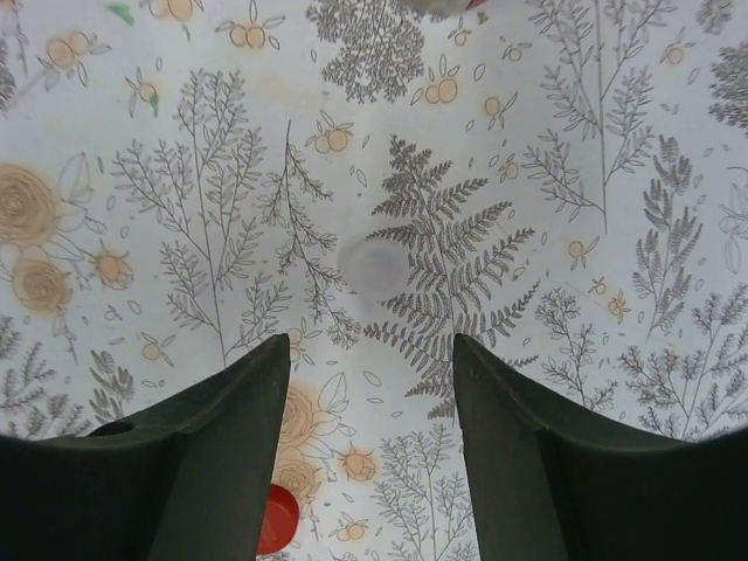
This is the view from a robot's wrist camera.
Input: Am I, at my fingertips, closer than 10 centimeters to the red cap seen at (x=282, y=508)? Answer yes or no.
Output: no
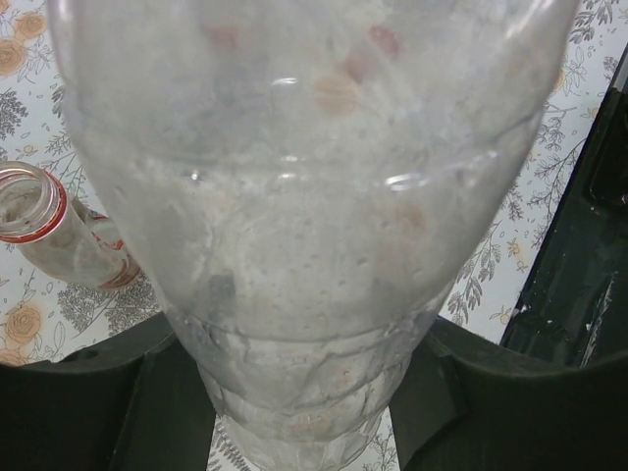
Input: Am I, at my fingertips, closer than 7.2 centimeters to the labelled bottle seen at (x=73, y=242)? Answer yes or no.
Output: no
